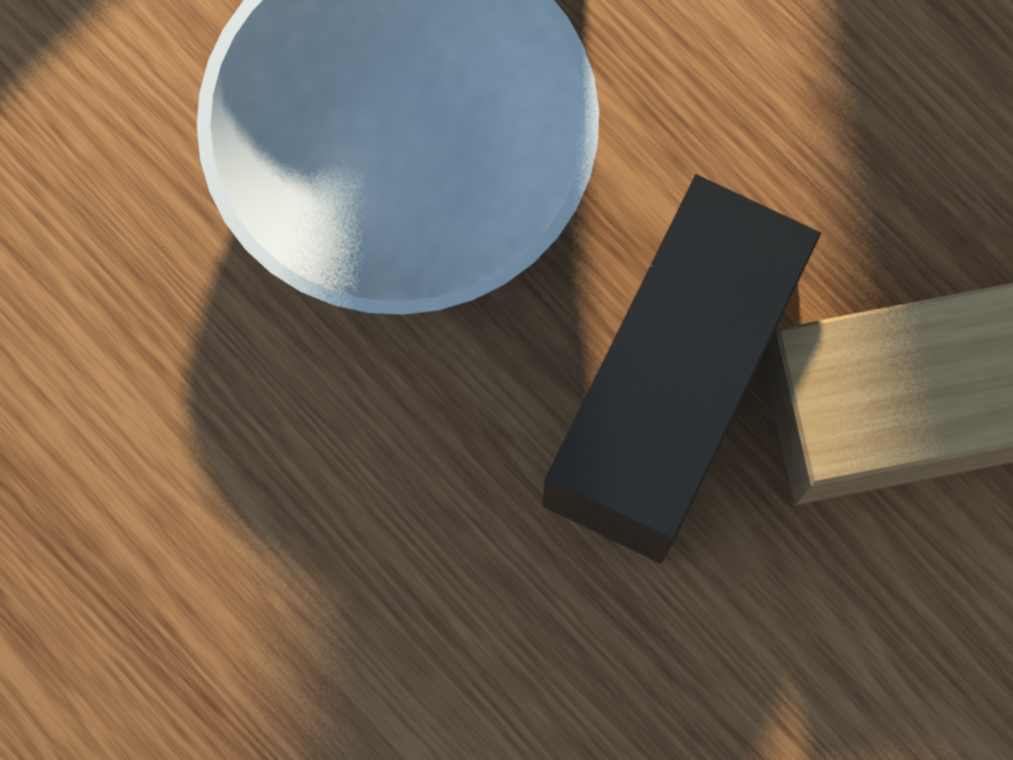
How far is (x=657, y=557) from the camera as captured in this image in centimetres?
48.1

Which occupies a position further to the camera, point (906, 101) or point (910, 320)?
point (906, 101)

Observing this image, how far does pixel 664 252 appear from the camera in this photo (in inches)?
18.13

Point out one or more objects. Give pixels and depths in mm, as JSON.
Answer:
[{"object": "bowl", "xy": [398, 143], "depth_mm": 504}]

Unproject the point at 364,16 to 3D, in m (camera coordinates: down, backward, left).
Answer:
(-0.085, -0.503, 0.033)

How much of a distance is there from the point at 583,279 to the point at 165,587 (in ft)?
0.39

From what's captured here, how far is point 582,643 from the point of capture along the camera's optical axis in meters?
0.48

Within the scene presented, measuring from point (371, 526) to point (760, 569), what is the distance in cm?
8.9

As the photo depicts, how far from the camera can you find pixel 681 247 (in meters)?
0.46

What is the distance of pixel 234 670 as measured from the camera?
0.48 metres

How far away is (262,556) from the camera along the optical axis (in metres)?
0.49

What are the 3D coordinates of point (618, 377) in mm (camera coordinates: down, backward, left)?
(0, -455, -24)

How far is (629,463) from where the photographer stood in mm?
451

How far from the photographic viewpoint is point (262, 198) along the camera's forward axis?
1.612 ft

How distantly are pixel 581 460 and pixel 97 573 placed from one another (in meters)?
0.12

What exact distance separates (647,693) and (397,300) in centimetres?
10.5

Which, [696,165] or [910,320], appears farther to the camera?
[696,165]
